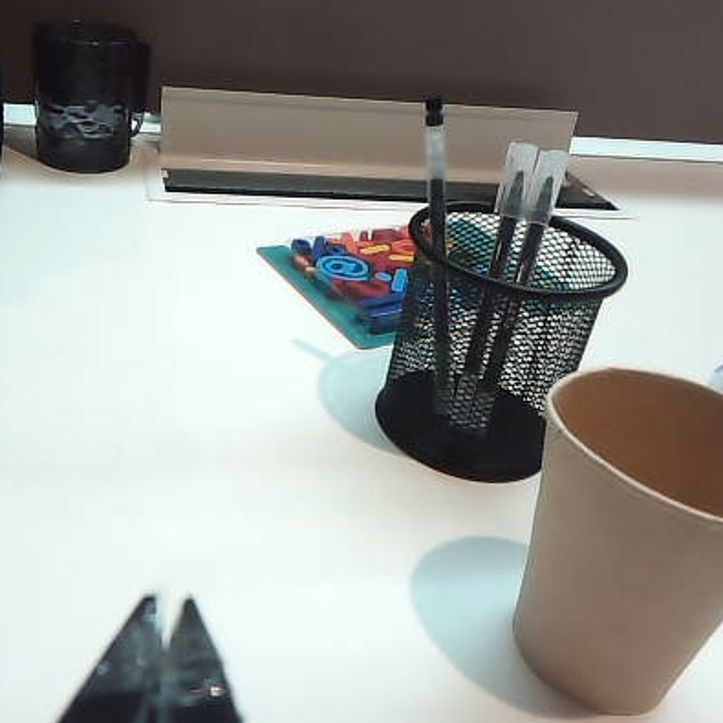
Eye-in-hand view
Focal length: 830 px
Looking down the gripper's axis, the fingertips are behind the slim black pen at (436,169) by 28 centimetres.
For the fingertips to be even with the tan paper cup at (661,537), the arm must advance 10 centimetres.
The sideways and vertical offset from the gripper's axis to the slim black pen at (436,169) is 9 centimetres right and 5 centimetres down.
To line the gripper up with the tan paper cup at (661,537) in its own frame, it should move 12 centimetres right and 9 centimetres down.
